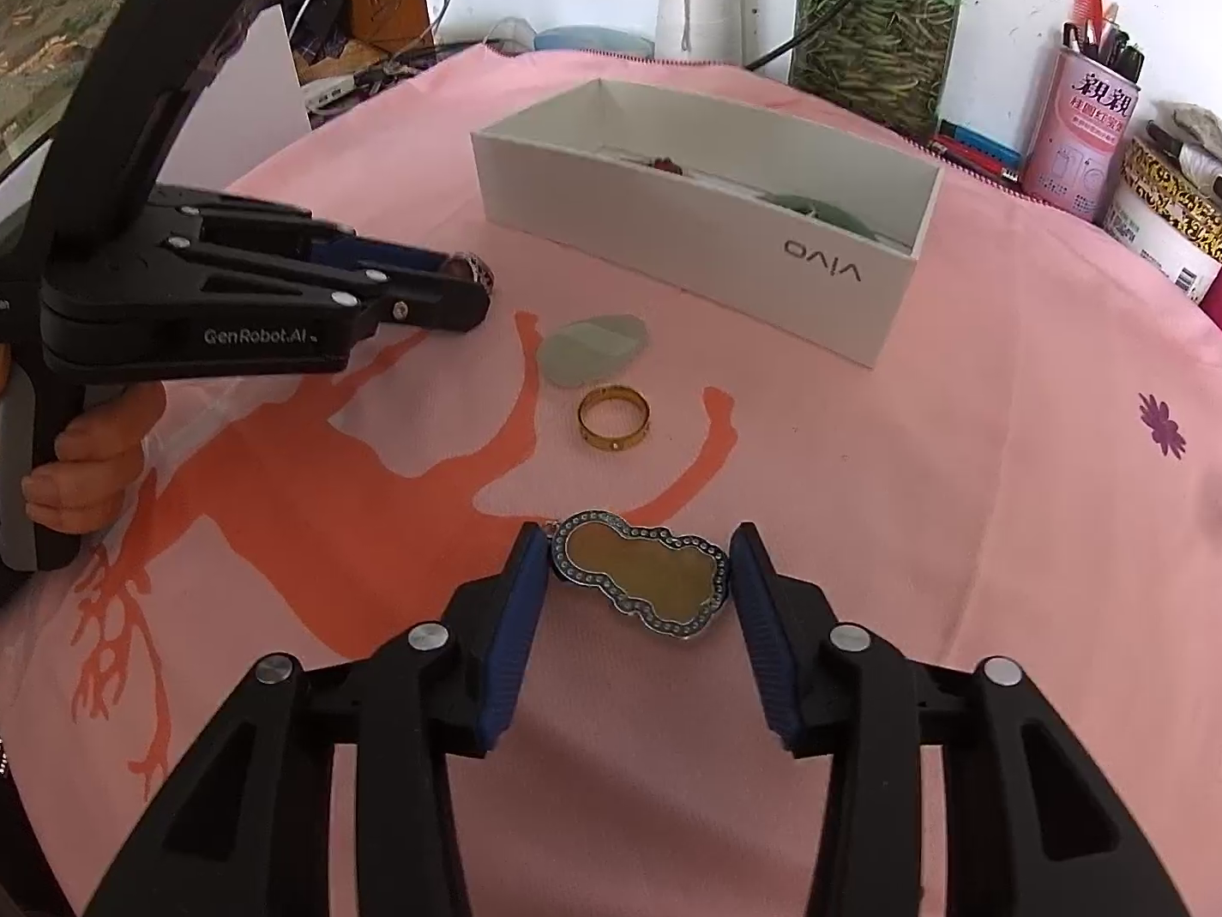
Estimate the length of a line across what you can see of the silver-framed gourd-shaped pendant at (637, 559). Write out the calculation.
Actual size: about 2.2 cm
Opposite edges: (623, 614), (647, 527)
Size in pixels = sqrt((647 - 623)^2 + (614 - 527)^2) = 90 px
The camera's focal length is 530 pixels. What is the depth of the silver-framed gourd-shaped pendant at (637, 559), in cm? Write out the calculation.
Distance = focal length * actual size / size in pixels = 530 * 2.2 / 90 = 13.0 cm
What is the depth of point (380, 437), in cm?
15.5
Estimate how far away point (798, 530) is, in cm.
13.3
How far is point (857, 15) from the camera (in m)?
0.238
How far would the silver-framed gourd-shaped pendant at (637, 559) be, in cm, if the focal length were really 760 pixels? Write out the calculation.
Distance = focal length * actual size / size in pixels = 760 * 2.2 / 90 = 18.6 cm
